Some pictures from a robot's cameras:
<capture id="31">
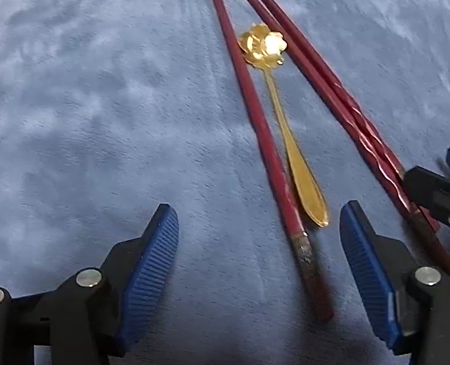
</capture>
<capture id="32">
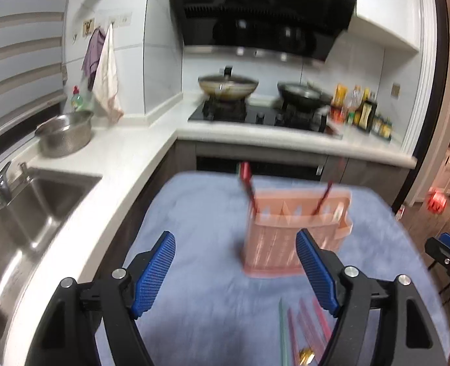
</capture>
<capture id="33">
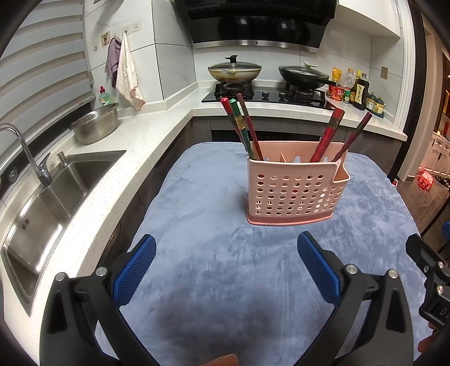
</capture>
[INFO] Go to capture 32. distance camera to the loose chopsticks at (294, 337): 9 inches.
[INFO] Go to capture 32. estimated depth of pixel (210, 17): 32 inches.
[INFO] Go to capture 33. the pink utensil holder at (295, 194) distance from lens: 10 inches.
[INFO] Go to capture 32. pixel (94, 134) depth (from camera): 29 inches.
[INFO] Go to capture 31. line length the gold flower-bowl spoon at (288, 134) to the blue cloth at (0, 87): 6 inches.
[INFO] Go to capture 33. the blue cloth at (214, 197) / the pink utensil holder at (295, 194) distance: 7 inches.
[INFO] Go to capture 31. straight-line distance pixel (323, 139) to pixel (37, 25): 7 inches.
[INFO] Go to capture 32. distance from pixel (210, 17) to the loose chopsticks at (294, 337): 51 inches.
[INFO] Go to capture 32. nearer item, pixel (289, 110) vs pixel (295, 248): Pixel (295, 248).
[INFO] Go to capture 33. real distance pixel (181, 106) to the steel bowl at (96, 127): 17 inches.
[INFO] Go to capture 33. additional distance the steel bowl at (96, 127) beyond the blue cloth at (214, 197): 6 inches.
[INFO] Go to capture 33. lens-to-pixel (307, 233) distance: 4 inches.
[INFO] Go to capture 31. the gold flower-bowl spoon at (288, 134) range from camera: 7 inches.
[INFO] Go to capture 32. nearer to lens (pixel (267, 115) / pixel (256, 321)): Pixel (256, 321).
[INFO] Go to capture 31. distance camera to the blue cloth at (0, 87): 6 inches.
